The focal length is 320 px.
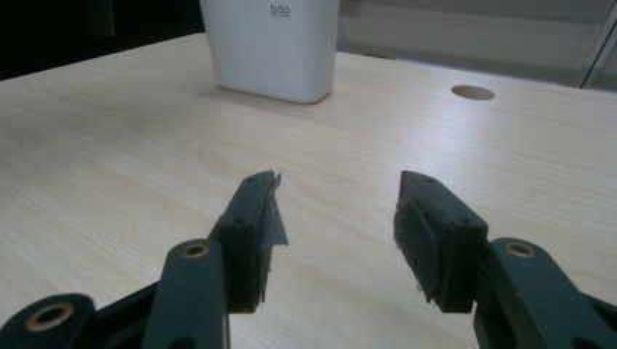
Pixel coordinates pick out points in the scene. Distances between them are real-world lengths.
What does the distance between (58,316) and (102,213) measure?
0.183m

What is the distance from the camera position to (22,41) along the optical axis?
0.618m

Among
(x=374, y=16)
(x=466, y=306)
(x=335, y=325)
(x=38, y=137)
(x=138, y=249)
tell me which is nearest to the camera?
(x=466, y=306)

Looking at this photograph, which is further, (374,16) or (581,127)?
(374,16)

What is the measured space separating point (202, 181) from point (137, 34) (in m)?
0.744

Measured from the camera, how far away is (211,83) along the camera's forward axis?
1.339 feet

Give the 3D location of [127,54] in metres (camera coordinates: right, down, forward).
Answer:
(-0.297, -0.198, 0.518)

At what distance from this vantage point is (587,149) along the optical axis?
27.5 cm

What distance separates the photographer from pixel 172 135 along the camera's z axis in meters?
0.296

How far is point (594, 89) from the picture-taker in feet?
4.175

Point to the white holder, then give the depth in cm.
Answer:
(269, 47), 32.6 cm

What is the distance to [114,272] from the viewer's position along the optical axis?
0.561 ft

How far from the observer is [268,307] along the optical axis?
0.155 m

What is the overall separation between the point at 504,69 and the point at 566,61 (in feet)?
0.712

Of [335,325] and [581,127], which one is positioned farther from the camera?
[581,127]

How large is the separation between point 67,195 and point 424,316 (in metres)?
0.245

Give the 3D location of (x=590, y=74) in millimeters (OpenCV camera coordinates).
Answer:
(1128, -398, 1256)

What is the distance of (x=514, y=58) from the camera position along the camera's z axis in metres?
1.360
